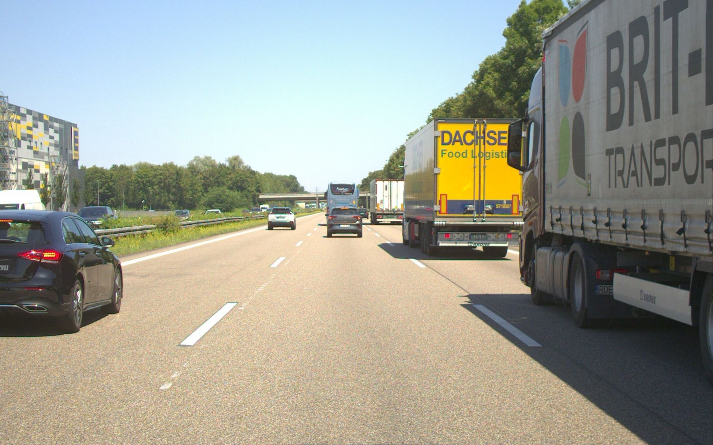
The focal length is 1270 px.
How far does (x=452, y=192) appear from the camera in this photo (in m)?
34.3

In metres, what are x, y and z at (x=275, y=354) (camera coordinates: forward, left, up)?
(12.93, 0.80, -1.38)

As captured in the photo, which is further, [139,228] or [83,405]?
[139,228]

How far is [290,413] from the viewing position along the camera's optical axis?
9.33 meters

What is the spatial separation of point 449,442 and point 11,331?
5931 millimetres

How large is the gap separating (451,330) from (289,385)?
205 inches

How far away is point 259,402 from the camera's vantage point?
9.86 m

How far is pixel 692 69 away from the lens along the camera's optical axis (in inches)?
432

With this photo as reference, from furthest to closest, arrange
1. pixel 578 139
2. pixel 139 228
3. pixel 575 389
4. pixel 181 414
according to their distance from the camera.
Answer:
pixel 139 228, pixel 578 139, pixel 575 389, pixel 181 414

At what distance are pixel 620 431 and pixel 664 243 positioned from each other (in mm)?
3612

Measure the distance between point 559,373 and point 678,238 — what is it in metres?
1.62

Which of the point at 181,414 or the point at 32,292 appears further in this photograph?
the point at 32,292

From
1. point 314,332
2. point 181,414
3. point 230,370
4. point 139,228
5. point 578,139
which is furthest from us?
point 139,228

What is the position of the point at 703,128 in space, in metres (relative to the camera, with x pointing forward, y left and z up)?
(10.61, -2.91, 0.75)

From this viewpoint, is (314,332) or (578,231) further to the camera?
(578,231)

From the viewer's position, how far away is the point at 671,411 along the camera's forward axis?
965 cm

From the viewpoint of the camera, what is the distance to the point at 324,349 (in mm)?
13489

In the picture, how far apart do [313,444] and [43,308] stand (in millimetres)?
5719

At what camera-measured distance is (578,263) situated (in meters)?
16.6

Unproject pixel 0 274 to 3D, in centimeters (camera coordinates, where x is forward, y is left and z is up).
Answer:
(1242, 345, -55)

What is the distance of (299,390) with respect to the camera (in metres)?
10.5

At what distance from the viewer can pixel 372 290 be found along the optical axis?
2285 centimetres

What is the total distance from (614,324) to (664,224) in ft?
8.83
